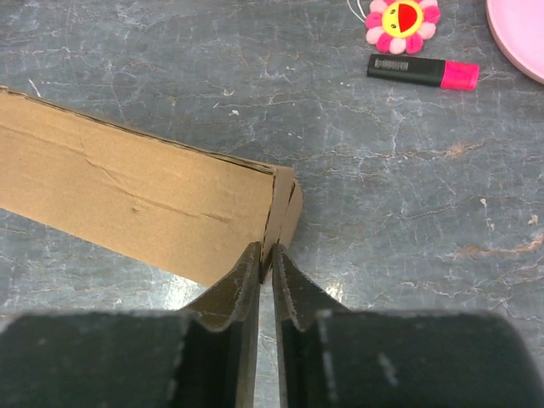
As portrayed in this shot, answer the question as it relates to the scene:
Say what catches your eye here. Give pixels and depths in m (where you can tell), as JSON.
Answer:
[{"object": "pink highlighter", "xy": [423, 70], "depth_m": 0.328}, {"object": "flower toy", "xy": [399, 20], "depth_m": 0.334}, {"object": "end wall", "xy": [280, 212]}]

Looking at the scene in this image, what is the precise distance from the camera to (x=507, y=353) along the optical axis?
0.103ft

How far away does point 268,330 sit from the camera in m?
0.33

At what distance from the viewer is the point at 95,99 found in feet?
1.23

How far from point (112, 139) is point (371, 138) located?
9.96 inches

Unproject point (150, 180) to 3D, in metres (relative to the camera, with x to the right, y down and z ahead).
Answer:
(-0.060, -0.012, 0.166)

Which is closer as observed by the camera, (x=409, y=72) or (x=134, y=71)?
(x=409, y=72)

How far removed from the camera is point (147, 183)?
0.17 meters

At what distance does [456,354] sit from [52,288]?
0.41 m

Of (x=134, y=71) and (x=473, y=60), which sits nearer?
(x=473, y=60)

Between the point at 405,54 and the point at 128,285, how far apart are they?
1.231 ft

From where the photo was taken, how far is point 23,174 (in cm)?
17.4

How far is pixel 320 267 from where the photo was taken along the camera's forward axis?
0.33 meters

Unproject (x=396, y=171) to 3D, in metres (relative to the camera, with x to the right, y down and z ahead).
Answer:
(0.126, -0.034, 0.333)

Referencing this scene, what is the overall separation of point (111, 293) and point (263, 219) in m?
0.26

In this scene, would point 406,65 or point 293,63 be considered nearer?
point 406,65

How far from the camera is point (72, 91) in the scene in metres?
0.38

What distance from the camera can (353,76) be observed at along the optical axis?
1.148ft
